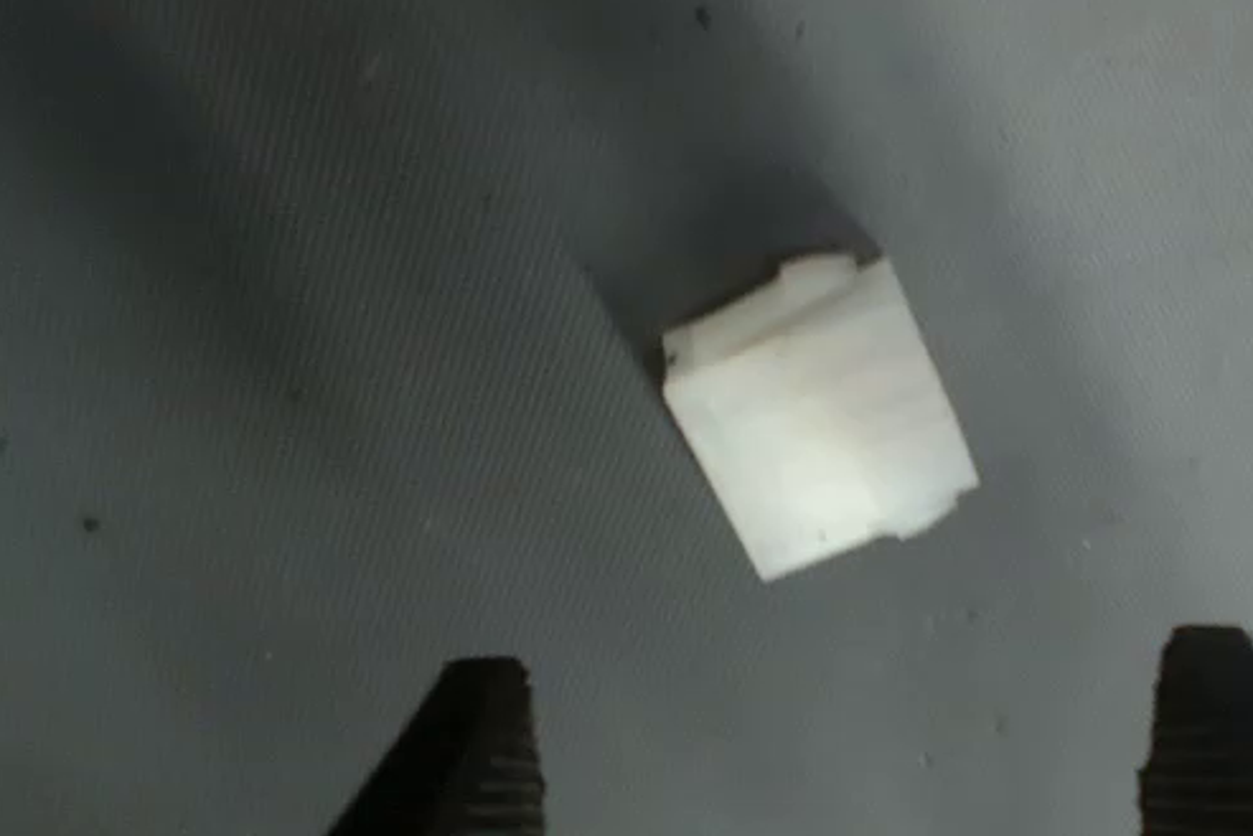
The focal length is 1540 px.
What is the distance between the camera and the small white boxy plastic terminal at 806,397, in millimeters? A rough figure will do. 153 mm
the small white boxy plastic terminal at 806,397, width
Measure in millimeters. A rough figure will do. 25 mm
